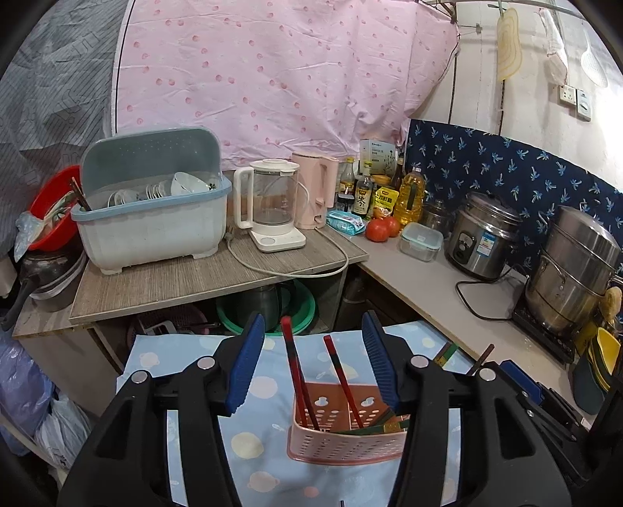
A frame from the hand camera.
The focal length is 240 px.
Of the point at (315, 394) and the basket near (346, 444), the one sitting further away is the point at (315, 394).
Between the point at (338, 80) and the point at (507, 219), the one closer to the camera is the point at (507, 219).
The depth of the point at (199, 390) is 2.4 inches.
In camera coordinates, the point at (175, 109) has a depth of 21.0 inches.
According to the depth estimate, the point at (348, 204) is 38.9 inches from the camera.
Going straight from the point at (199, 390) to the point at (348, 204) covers 38.5 inches.
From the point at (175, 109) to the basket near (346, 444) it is 33.2 inches.
